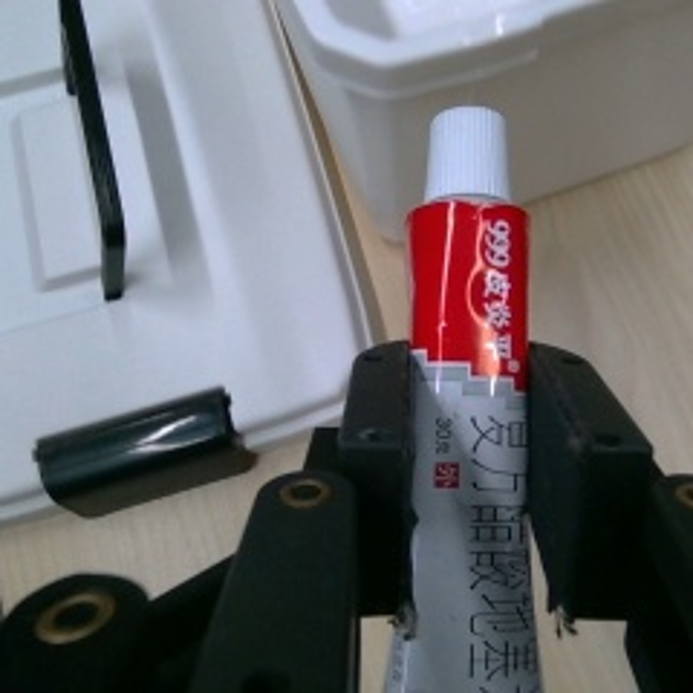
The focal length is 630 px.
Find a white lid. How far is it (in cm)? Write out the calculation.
Location: (466, 174)
Endpoints: (431, 154), (506, 154)
Size in pixels = 506 - 431 = 75 px
Physical size ≈ 1.3 cm
Depth = focal length × physical size / size in pixels = 630 × 1.3 / 75 = 10.9 cm
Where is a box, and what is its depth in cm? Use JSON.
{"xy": [610, 76], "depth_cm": 19.4}
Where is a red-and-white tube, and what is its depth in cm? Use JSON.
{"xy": [466, 645], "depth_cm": 8.4}
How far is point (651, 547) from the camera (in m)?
0.067
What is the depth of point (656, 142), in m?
0.262
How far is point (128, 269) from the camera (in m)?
0.240
